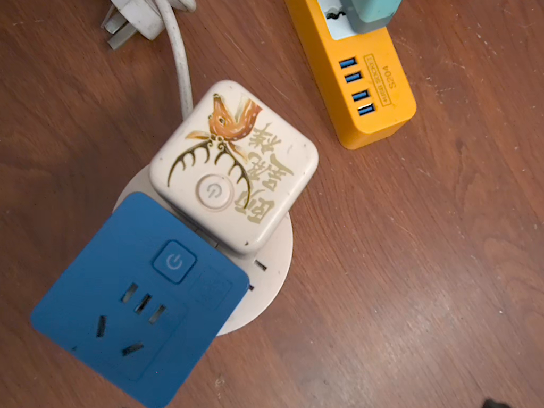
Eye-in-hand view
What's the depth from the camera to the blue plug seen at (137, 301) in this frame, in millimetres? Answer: about 143 mm
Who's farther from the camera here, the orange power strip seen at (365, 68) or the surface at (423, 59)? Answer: the surface at (423, 59)
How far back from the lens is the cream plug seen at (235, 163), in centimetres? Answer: about 15.4 cm
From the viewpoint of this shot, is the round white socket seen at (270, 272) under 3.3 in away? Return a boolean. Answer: false
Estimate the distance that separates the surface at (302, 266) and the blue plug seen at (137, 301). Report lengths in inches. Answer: about 4.8 in
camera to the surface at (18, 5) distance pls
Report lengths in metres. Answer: about 0.241 m
